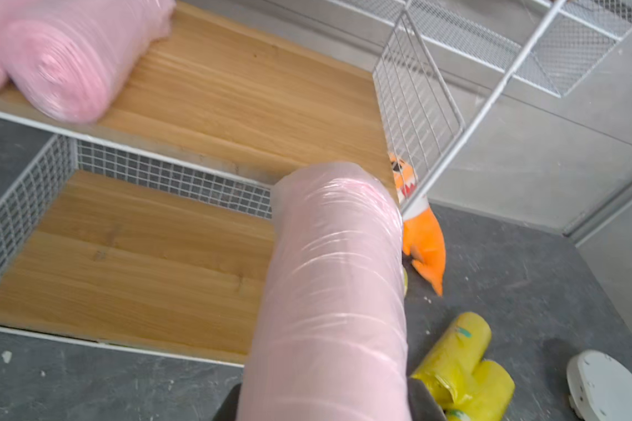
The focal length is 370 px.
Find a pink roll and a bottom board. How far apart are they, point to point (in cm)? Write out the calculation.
Pink roll: at (78, 38), depth ≈ 18.1 cm
Bottom board: at (140, 267), depth ≈ 41.3 cm
Offset in the image plane ≈ 16.9 cm
Depth offset = 41.3 - 18.1 = 23.2 cm
Distance = √(offset in the image plane² + depth offset²) = √(16.9² + 23.2²) = 28.7 cm
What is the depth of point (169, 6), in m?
0.273
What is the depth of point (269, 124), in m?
0.264
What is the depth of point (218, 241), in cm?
47.5
